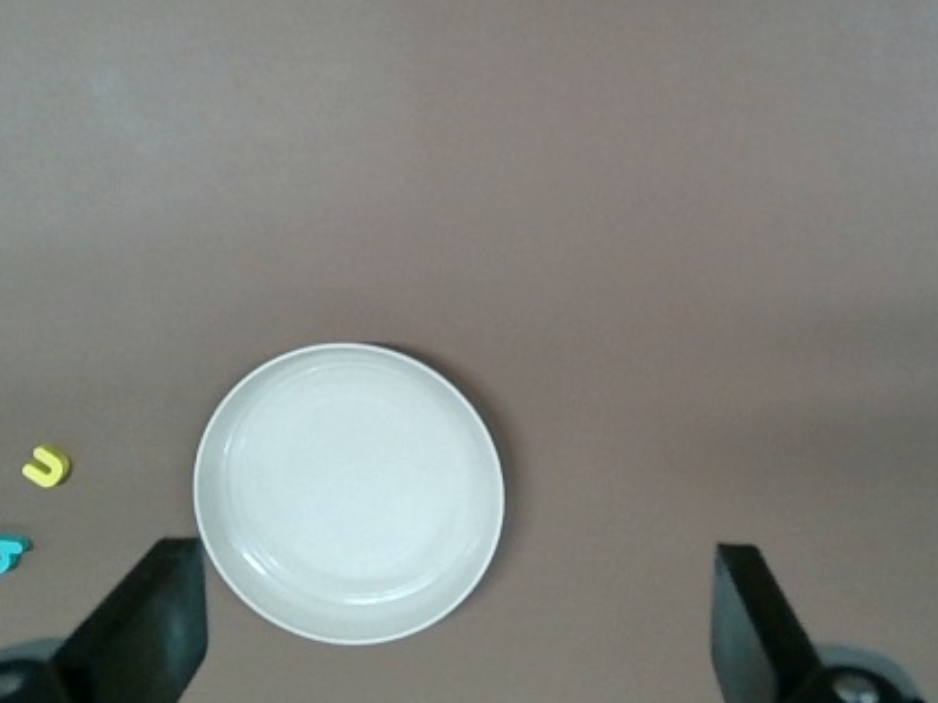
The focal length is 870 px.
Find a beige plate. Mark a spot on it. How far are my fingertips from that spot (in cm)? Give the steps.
Where the fingertips would meet: at (466, 563), depth ≈ 16.4 cm
Beige plate: at (349, 492), depth ≈ 56.7 cm
Ahead = object depth - fingertip depth = 56.7 - 16.4 = 40.3 cm
Right of the fingertips ≈ -10.4 cm
Down from the fingertips ≈ 10.0 cm
Total distance = sqrt(ahead^2 + right^2 + down^2) = sqrt(40.3^2 + (-10.4)^2 + 10.0^2) = 42.8 cm
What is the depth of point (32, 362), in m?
0.570
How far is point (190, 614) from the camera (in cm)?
14.4
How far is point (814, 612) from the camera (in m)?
0.568
